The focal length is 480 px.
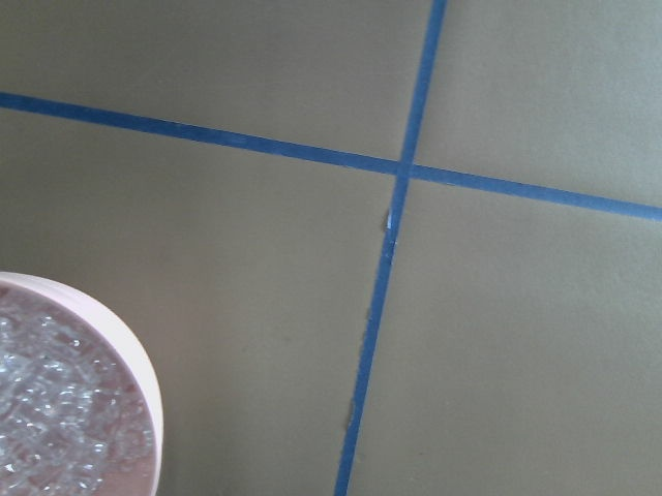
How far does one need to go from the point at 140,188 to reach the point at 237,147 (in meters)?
0.072

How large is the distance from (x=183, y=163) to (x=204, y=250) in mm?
61

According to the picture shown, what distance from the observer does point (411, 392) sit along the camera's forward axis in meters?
0.362

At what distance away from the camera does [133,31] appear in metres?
0.314

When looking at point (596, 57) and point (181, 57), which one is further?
point (596, 57)

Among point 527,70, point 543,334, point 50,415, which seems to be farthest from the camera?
point 543,334

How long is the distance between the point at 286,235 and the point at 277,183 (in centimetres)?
3.7

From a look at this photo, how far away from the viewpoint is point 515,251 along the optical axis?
0.354 metres

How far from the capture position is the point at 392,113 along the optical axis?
0.334 m

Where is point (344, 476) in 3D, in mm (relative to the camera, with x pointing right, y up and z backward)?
(10, -177, -367)

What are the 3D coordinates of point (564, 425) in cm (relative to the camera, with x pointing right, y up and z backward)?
(18.3, -14.1, -37.6)

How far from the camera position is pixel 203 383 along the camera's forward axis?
349mm

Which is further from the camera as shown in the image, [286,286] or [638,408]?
[638,408]

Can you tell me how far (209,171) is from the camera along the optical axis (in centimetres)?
33.0

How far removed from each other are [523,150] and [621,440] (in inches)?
9.72

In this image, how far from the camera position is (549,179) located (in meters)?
0.349

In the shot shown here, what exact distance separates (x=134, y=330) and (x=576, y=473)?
1.184ft

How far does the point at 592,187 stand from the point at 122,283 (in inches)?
13.63

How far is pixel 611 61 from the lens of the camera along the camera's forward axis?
0.341 meters

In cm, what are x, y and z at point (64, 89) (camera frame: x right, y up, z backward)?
(-17.7, 10.4, -31.6)

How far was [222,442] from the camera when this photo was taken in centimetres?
35.6

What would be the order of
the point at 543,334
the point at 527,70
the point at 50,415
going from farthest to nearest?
the point at 543,334 → the point at 527,70 → the point at 50,415
